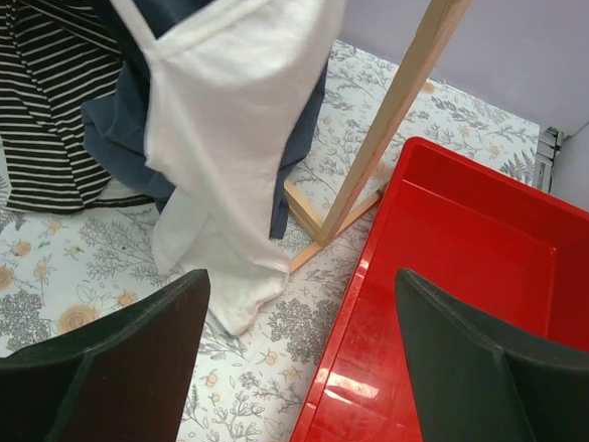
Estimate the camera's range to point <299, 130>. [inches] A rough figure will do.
Around 20 in

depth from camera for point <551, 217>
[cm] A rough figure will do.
Around 53 cm

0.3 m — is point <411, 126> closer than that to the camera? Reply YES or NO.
NO

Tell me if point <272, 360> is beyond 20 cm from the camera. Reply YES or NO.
YES

